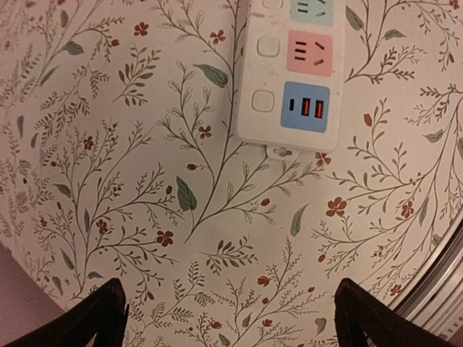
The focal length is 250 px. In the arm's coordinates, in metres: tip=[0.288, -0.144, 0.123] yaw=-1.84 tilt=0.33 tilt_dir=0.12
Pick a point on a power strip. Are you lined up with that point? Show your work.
Power strip: at (288, 108)
Going straight down, the gripper lands at: (248, 211)
Gap right in the picture: about 0.029 m
Gap up in the picture: about 0.086 m
Picture right, in the arm's axes = (cos(yaw), sin(yaw)) = (cos(-1.84), sin(-1.84)) = (-0.266, -0.964)
Picture up, in the arm's axes = (-sin(yaw), cos(yaw)) = (0.964, -0.266)
Move = gap right * picture right + gap up * picture up = 0.029 * (-0.266, -0.964) + 0.086 * (0.964, -0.266) = (0.075, -0.051) m
Goal = tip + move = (0.288, -0.144) + (0.075, -0.051) = (0.363, -0.195) m
Length of the move = sqrt(0.075^2 + (-0.051)^2) = 0.091 m
Lined up (within 0.02 m)? 0.091 >= 0.02, so no
